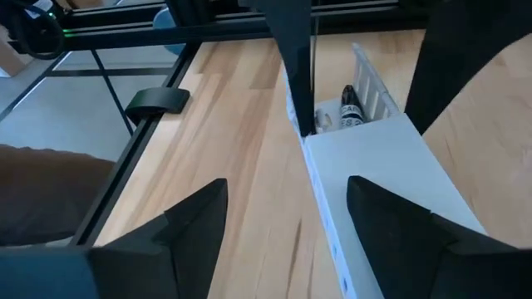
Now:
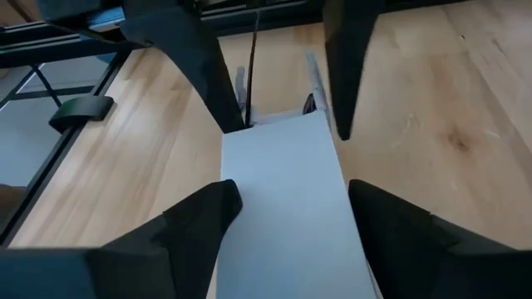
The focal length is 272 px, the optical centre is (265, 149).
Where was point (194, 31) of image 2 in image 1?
moved
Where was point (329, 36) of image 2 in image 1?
moved
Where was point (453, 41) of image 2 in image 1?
out of view
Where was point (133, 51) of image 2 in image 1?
[203, 44]
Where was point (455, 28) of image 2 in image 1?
out of view
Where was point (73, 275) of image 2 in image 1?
on the gripper
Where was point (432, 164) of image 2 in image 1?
out of view
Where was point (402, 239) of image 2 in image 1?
on the gripper
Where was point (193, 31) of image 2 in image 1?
moved
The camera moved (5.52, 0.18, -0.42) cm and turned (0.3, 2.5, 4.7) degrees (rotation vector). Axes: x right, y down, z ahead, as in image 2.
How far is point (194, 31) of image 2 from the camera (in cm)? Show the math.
Match in image 1: it moved, so can't triangulate
Depth ≈ 10.6 cm
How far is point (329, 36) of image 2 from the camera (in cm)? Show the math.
Match in image 1: it moved, so can't triangulate
Depth ≈ 12.0 cm
